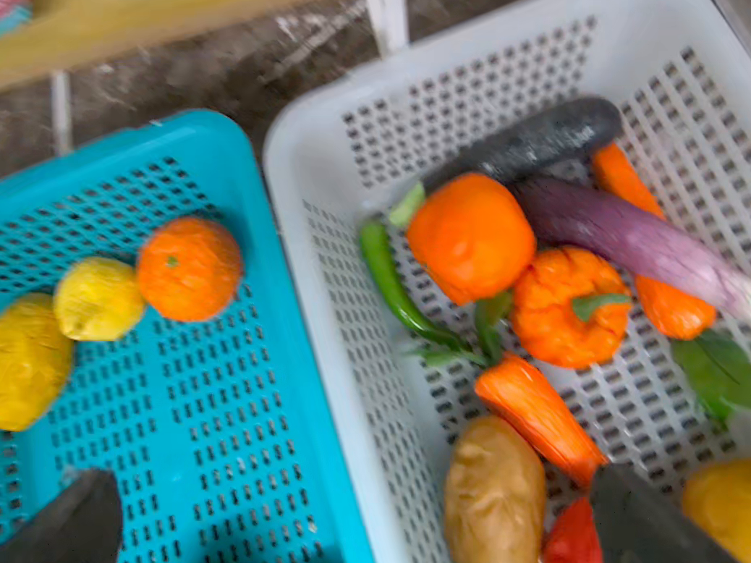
How far is the fingertip position from the orange round fruit, in mm? Leave out the unit. -> 244
fingertips to the white basket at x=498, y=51 under 150 mm? Reply YES or NO. -> NO
Which side would I find the orange pepper on relative to my fingers, left or right? -> right
I'm teleoperating. How do I nudge the gripper in its own frame to get to the brown potato, in mm? Leave out the unit. Count right and down and forward as positive. -> (73, 153, 99)
Give the straight-line distance between the carrot and the tool tip. Give it in mm. Leave out the unit. -> 231
Would moving the gripper 120 mm in its pointing direction leave it still before the small pumpkin? Reply YES or NO. -> YES
Advance the TCP 100 mm along its approach direction: would it remain short of the orange pepper? Reply YES or NO. -> YES
